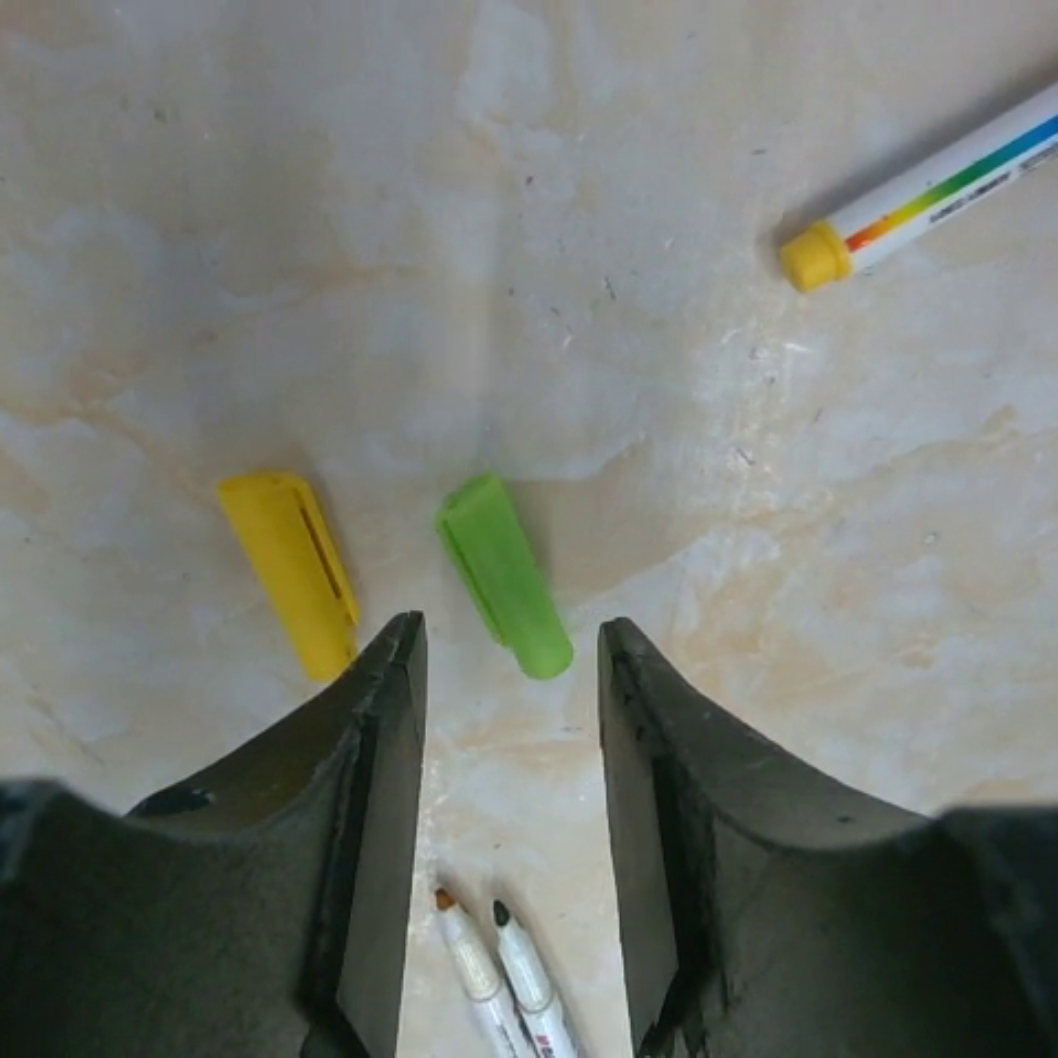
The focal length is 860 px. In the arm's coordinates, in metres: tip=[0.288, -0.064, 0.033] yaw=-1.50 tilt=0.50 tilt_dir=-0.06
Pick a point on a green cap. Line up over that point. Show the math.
Green cap: at (479, 523)
Where the gripper would land: (513, 609)
Gap right in the picture ≈ -0.007 m
Gap up in the picture ≈ 0.018 m
Picture right, in the arm's axes = (cos(yaw), sin(yaw)) = (cos(-1.50), sin(-1.50)) = (0.071, -0.997)
Picture up, in the arm's axes = (-sin(yaw), cos(yaw)) = (0.997, 0.071)
Move = gap right * picture right + gap up * picture up = -0.007 * (0.071, -0.997) + 0.018 * (0.997, 0.071) = (0.017, 0.008) m
Target = tip + move = (0.288, -0.064) + (0.017, 0.008) = (0.305, -0.056) m
Distance to move = sqrt(0.017^2 + 0.008^2) = 0.019 m
Lined up already (within 0.02 m)? 0.019 < 0.02, so yes
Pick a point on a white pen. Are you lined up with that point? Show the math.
White pen: at (541, 1008)
Where the gripper would land: (513, 609)
Gap right in the picture ≈ 0.006 m
Gap up in the picture ≈ -0.115 m
Picture right, in the arm's axes = (cos(yaw), sin(yaw)) = (cos(-1.50), sin(-1.50)) = (0.071, -0.997)
Picture up, in the arm's axes = (-sin(yaw), cos(yaw)) = (0.997, 0.071)
Move = gap right * picture right + gap up * picture up = 0.006 * (0.071, -0.997) + (-0.115) * (0.997, 0.071) = (-0.114, -0.014) m
Target = tip + move = (0.288, -0.064) + (-0.114, -0.014) = (0.174, -0.078) m
Distance to move = sqrt((-0.114)^2 + (-0.014)^2) = 0.115 m
Lined up (within 0.02 m)? 0.115 >= 0.02, so no
